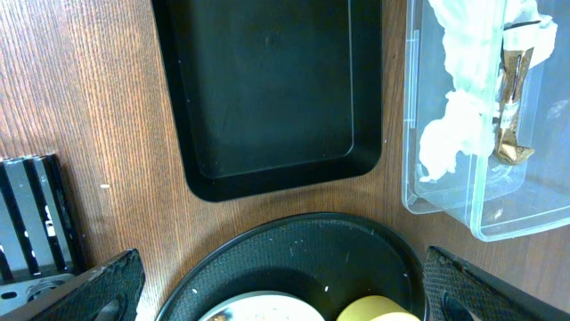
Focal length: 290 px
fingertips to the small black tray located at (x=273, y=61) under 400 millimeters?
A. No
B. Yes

B

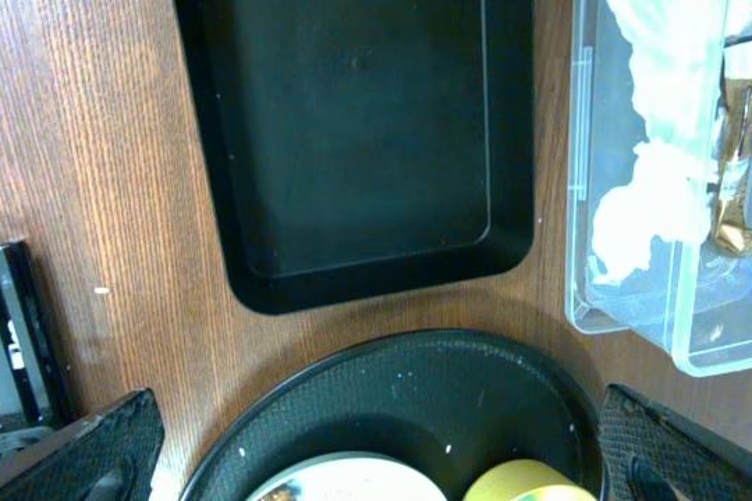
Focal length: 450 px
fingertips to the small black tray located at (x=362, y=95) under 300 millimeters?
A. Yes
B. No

A

